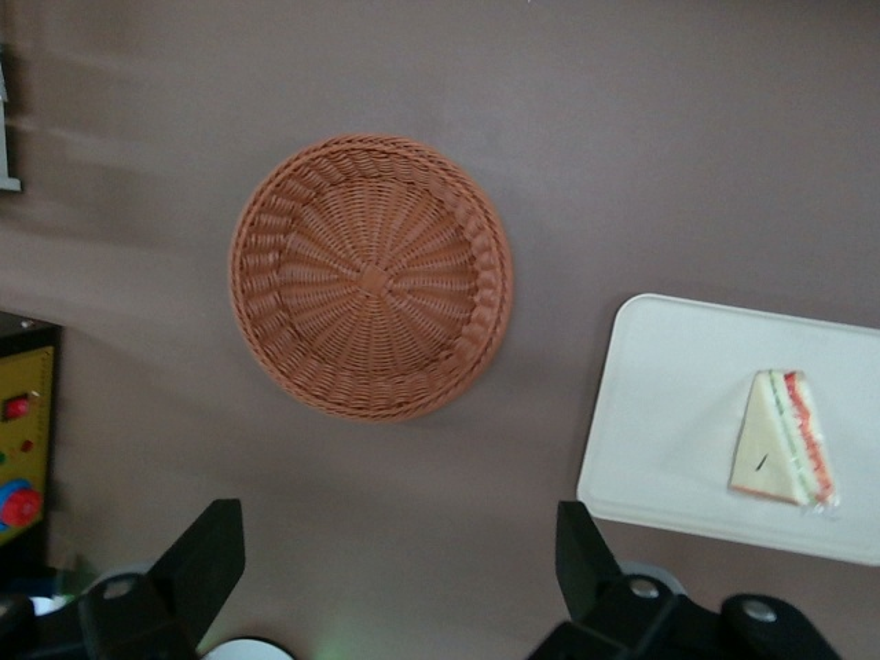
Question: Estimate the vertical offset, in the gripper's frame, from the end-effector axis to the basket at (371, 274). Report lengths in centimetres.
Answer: The gripper's vertical error to the basket at (371, 274), expressed in its own frame, is 5.0 cm up.

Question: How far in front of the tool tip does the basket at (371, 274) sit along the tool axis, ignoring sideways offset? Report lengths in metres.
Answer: Projected onto the approach axis, the distance from the fingertips to the basket at (371, 274) comes to 0.433 m.

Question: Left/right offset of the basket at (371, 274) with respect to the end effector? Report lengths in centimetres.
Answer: Relative to the jaws, the side-to-side position of the basket at (371, 274) is 6.4 cm left.

